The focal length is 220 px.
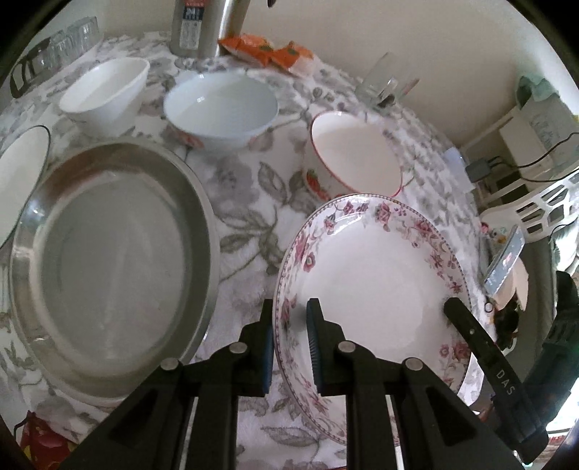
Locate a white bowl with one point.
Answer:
(105, 94)

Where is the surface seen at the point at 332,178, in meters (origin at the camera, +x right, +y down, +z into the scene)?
(0.037, -0.061, 0.181)

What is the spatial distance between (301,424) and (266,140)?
31.0 cm

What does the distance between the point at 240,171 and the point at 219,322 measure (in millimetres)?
150

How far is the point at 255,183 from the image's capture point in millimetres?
220

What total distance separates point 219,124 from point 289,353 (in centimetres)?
23.4

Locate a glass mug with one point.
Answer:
[387,83]

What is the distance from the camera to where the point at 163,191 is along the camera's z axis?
0.574 ft

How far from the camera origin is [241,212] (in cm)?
20.6

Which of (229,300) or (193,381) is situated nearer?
(193,381)

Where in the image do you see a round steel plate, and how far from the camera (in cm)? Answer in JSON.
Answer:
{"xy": [108, 253], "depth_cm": 15.1}

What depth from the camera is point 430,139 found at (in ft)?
1.350

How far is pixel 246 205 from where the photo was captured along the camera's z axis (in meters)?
0.209

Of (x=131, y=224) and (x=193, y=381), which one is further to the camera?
(x=131, y=224)

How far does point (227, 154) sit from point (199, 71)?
189mm

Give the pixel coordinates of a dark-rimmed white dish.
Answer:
(18, 173)

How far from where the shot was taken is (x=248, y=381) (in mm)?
65

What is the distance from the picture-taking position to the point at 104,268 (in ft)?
0.481

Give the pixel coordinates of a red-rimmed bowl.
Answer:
(354, 159)

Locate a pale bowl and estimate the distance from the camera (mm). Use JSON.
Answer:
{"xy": [220, 104], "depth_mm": 206}

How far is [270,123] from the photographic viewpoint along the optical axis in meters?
0.180

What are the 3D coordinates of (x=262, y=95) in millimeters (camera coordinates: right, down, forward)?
(-28, -168, 200)
